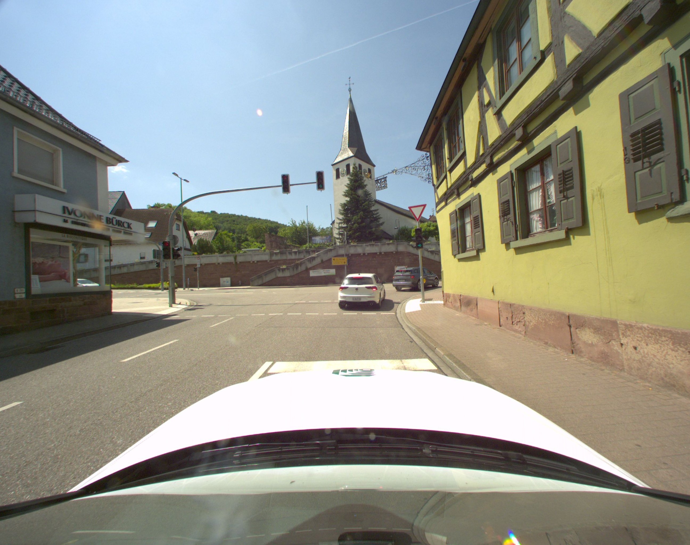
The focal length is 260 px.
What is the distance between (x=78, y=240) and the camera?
921 centimetres

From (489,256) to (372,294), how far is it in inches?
189

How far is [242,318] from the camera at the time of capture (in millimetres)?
9012

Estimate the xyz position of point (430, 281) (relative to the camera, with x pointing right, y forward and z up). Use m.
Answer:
(5.97, 19.02, -0.75)

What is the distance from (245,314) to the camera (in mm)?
9827

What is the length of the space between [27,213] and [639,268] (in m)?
13.6

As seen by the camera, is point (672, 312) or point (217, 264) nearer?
point (672, 312)

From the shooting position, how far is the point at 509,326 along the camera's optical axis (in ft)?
18.0

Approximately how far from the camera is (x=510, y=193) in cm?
519

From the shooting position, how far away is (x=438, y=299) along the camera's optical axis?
39.4 ft

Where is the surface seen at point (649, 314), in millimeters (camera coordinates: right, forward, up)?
(3343, 2881, -479)

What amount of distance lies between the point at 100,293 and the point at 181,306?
12.0ft

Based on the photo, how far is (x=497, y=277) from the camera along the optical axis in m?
5.95

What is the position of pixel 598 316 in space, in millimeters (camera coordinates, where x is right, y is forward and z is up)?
(3330, 3464, -604)

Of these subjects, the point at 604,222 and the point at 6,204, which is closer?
the point at 604,222

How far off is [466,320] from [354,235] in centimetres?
3389

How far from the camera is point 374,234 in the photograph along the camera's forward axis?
1574 inches

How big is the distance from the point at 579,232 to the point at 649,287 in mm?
1098

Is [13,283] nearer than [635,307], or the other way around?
[635,307]

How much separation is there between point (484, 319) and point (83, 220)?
13.1 metres

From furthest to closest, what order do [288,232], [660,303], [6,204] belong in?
1. [288,232]
2. [6,204]
3. [660,303]

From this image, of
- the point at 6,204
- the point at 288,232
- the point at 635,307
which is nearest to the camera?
the point at 635,307

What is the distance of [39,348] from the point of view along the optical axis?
604 centimetres
